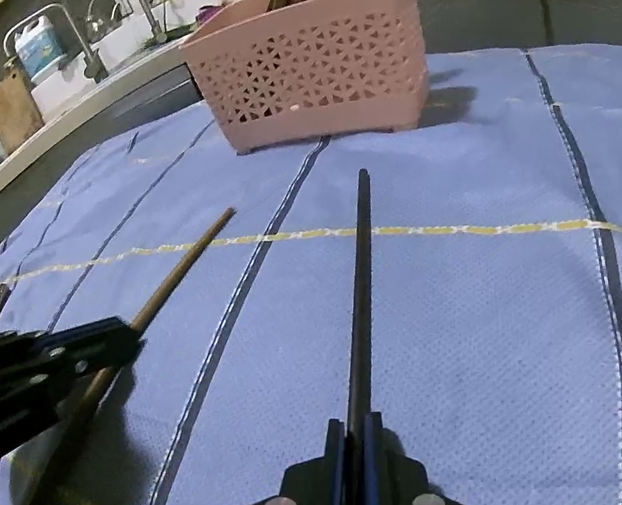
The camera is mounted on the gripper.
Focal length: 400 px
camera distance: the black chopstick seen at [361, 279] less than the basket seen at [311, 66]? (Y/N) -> Y
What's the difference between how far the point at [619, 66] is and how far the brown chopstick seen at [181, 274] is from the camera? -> Approximately 0.057 m
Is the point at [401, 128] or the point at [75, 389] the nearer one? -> The point at [75, 389]
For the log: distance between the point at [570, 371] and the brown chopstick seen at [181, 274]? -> Approximately 0.197 m
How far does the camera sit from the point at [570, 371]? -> Approximately 0.104 m
